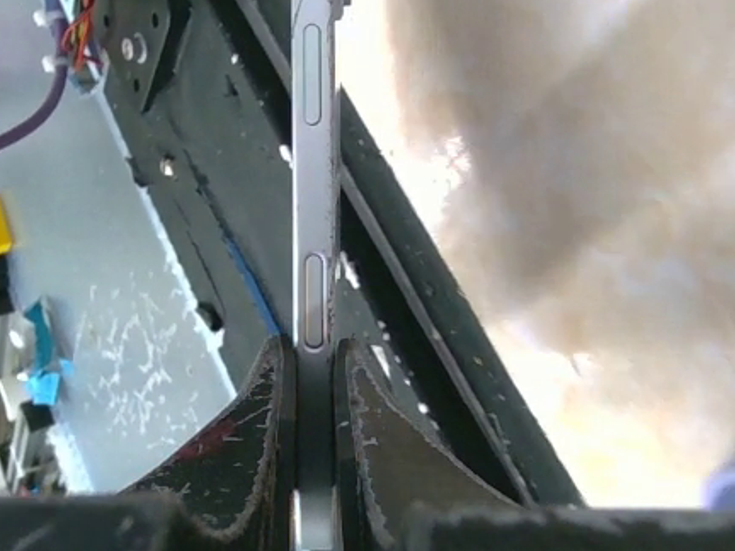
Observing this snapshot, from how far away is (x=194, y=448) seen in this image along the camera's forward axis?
90mm

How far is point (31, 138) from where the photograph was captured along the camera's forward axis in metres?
0.52

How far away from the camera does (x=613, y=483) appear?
0.19m

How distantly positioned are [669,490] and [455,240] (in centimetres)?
8.3

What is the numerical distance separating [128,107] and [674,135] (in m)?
0.28

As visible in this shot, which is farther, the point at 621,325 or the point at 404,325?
the point at 404,325

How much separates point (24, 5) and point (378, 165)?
1.158ft

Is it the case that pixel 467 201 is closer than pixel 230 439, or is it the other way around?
pixel 230 439

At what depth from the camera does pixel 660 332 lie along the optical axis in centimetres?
16.4

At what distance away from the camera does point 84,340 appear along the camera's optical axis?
525mm

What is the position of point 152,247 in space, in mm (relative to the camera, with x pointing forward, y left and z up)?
(377, 112, 15)

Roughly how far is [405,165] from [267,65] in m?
0.09

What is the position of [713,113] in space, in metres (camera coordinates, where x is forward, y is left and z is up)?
(0.143, -0.067, 0.031)

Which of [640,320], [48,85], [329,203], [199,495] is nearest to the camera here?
[199,495]

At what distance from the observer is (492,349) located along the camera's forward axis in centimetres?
21.2

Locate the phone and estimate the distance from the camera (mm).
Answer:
(313, 160), 133 mm

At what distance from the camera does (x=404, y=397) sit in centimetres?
24.3

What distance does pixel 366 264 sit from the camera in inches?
9.78
